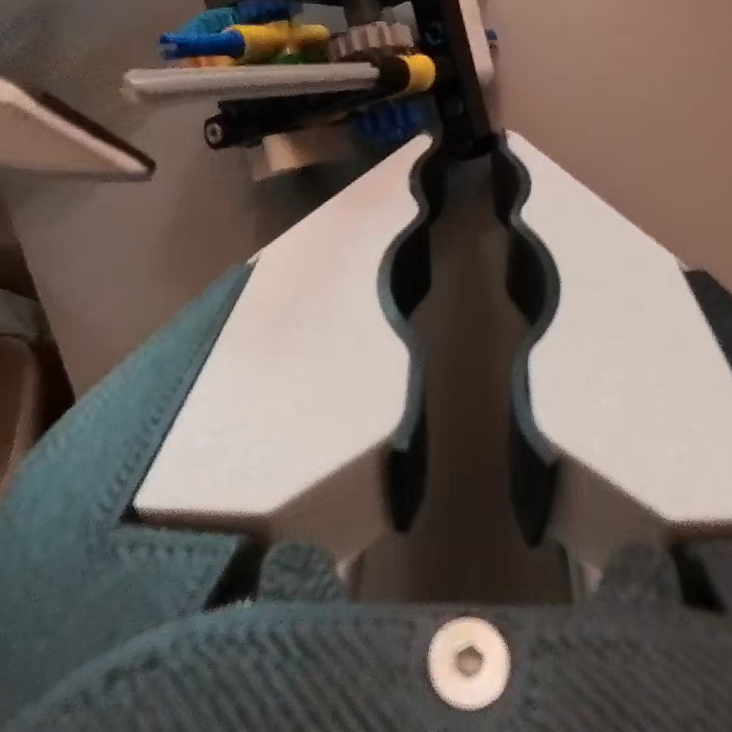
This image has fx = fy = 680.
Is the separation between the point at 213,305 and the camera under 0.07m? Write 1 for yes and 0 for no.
0
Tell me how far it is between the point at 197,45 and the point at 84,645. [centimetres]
10.4cm.
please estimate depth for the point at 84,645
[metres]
0.066m.
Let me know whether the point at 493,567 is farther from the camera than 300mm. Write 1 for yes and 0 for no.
0
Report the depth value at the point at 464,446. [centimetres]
15.0cm.
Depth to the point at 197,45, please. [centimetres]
12.7cm.
